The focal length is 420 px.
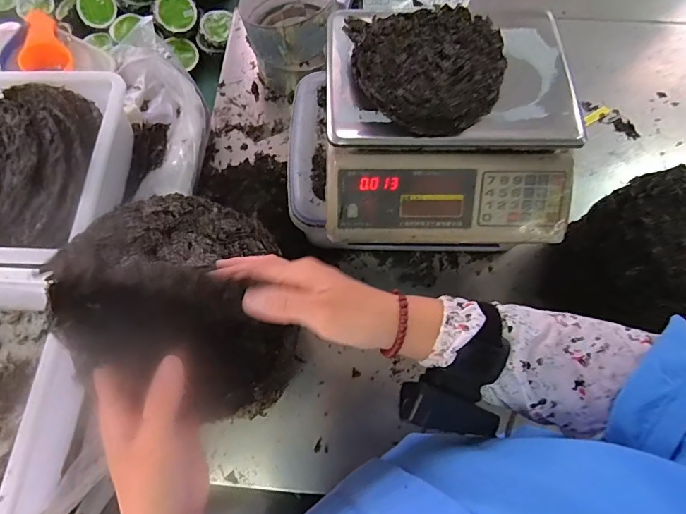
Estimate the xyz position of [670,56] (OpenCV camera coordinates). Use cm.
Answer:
(78.7, -48.4, 105.0)

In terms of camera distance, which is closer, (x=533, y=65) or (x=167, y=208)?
(x=167, y=208)

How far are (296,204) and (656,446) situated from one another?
50.6 centimetres

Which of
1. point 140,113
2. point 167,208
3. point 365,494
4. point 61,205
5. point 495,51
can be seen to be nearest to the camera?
point 365,494

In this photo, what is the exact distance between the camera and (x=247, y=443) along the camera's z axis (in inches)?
27.06

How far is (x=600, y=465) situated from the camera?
256 mm

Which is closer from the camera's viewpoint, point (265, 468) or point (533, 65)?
point (533, 65)

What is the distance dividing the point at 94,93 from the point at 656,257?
81.1 cm

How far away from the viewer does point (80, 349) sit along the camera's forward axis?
0.919 ft

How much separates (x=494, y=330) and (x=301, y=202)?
40.8cm

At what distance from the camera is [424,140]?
548mm

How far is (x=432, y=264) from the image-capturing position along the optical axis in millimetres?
812

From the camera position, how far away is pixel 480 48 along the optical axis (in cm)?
57.4

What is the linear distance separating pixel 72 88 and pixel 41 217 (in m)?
0.200

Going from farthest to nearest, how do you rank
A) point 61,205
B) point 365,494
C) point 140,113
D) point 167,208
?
1. point 140,113
2. point 61,205
3. point 167,208
4. point 365,494

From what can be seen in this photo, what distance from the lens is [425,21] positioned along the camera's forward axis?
59.0 centimetres

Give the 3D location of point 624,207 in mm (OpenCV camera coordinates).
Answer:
(402, -72, 629)

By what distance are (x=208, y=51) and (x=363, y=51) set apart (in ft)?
5.094

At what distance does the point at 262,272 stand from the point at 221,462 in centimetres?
50.3

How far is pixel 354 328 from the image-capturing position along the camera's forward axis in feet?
1.000

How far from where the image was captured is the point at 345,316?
0.301m

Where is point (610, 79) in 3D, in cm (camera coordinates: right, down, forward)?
(65.0, -43.4, 105.4)
